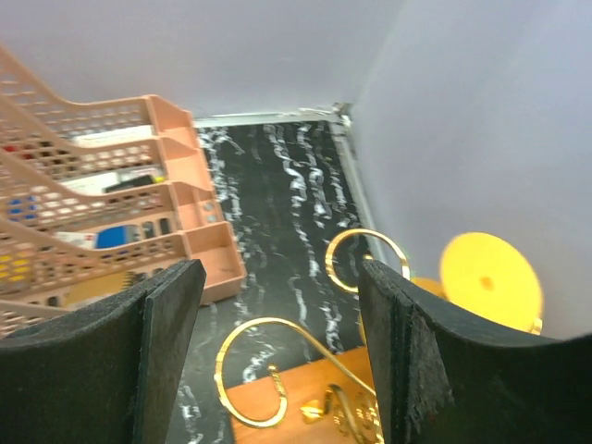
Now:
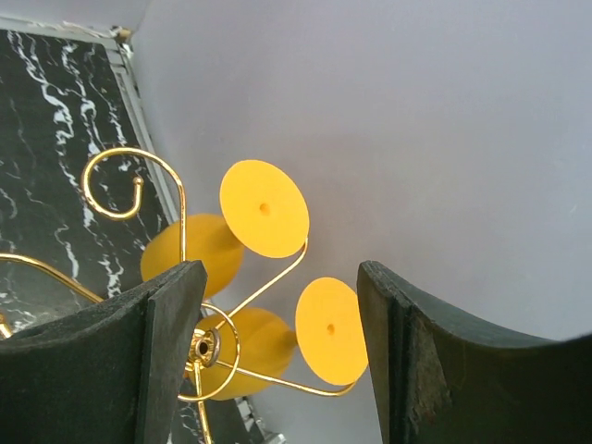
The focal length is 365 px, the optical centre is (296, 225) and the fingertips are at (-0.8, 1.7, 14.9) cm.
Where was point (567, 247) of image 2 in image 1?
out of view
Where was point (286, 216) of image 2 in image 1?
[512, 292]
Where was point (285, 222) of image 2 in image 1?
[511, 298]
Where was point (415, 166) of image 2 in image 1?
out of view
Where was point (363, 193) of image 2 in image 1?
out of view
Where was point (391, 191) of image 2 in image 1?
out of view
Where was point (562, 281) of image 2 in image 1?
out of view
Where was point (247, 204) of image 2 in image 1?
[468, 277]
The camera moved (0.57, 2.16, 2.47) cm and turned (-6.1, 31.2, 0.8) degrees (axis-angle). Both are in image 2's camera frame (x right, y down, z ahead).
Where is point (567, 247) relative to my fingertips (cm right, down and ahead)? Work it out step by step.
In image 1: out of view, so can't triangulate
Depth ≈ 24.9 cm
Right of the camera ≈ 18.7 cm
Down from the camera ≈ 1.5 cm
From the fingertips = (right, down, depth) - fingertips = (18.7, 1.5, 24.9) - (-0.8, 1.7, 14.9) = (19.5, -0.2, 10.0) cm
Would the fingertips close on that exact spot? no
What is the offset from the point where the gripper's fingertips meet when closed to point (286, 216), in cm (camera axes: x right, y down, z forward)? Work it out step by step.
In image 1: (512, 292)
Lens distortion: small
Without the rotation = (512, 292) rotated by (6.1, -31.2, -0.8) degrees = (292, 244)
Shift in y = 244 - 216 = 28 px
Pixels from centre = 244 - 225 = 19 px
Depth = (focal length × move down - pixels from centre × move ahead) / shift = (365 × 2.16 - 19 × 2.47) / 28 = (788.4 - 46.93) / 28 = 741.47 / 28 = 26.5 cm
Right of the camera = (x - centre x) × depth / focal length = (286 - 296) × 26.5 / 365 = -0.7 cm
Down from the camera = (y - centre y) × depth / focal length = (216 - 225) × 26.5 / 365 = -0.7 cm
From the fingertips = (right, down, depth) - fingertips = (-0.7, -0.7, 26.5) - (-0.8, 1.7, 14.9) = (0.1, -2.4, 11.6) cm
Would the fingertips close on that exact spot? no
